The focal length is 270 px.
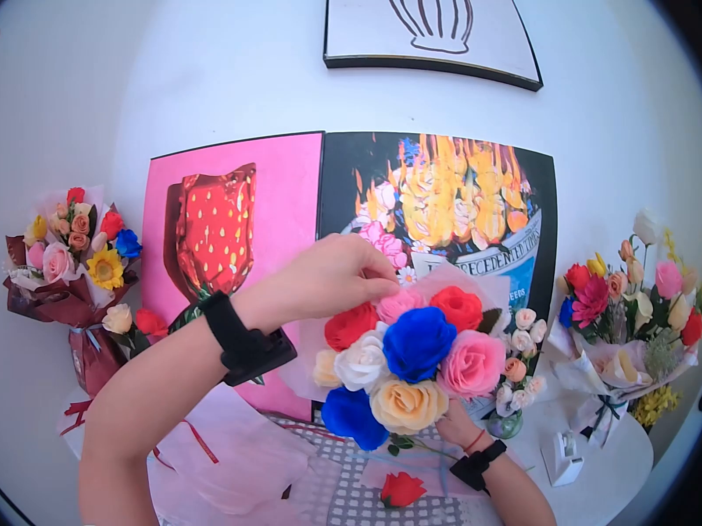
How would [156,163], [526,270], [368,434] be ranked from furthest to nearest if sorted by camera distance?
1. [156,163]
2. [526,270]
3. [368,434]

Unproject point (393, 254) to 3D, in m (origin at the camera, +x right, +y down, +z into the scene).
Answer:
(0.071, -0.015, 0.454)

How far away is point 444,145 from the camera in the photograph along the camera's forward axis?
425mm

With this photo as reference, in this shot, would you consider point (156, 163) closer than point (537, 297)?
No

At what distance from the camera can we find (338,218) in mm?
461

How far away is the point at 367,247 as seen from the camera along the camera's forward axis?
0.214m

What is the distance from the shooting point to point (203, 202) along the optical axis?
473mm

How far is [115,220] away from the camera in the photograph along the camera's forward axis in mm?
369

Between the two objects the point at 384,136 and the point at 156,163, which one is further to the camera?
the point at 156,163

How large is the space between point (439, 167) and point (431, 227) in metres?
0.107

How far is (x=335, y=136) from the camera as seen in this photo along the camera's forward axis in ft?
1.467

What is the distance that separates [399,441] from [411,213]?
0.416m

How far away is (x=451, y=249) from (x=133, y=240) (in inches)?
23.82

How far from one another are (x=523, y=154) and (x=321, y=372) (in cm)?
50.1

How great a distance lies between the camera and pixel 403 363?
0.610 feet

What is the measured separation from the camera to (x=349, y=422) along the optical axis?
0.201 metres

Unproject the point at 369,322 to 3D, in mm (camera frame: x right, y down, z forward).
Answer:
(17, 52, 229)

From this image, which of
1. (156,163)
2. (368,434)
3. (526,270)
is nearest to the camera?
(368,434)

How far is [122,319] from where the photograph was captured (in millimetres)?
373

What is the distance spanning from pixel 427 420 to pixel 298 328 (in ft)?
0.471

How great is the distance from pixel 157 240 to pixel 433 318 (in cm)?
57.7

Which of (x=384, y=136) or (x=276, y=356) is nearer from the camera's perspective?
(x=276, y=356)

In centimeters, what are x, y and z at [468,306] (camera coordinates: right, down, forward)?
(9.9, 3.6, 21.0)
